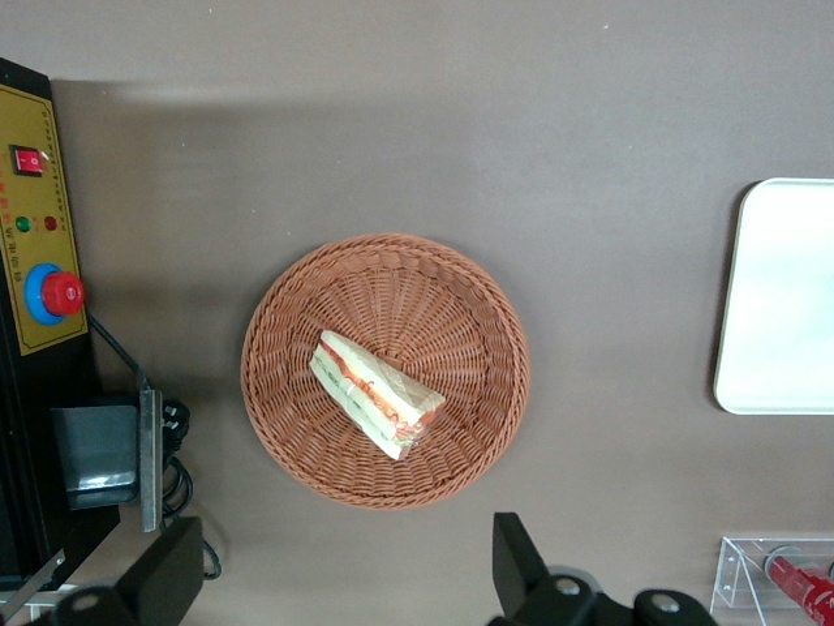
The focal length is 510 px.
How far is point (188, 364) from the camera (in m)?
0.566
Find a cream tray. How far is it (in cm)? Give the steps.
Position in the image: (782, 300)
Edge pixels: (773, 179), (773, 414)
Span in pixels = 414 - 179 = 235 px
Actual span: about 26.9 cm
Depth = focal length * actual span / span in pixels = 510 * 26.9 / 235 = 58.4 cm
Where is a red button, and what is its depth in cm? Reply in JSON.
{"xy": [65, 294], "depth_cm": 48.0}
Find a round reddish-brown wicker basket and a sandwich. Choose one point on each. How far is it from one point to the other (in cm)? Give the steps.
Round reddish-brown wicker basket: pixel (301, 432), depth: about 56.0 cm
Sandwich: pixel (375, 395), depth: about 47.7 cm
Difference in the image plane: about 10.4 cm
Depth difference = 56.0 - 47.7 = 8.3 cm
Straight-line distance = sqrt(difference in the image plane^2 + depth difference^2) = sqrt(10.4^2 + 8.3^2) = 13.3 cm
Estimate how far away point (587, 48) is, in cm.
51.2
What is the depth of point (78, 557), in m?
0.519
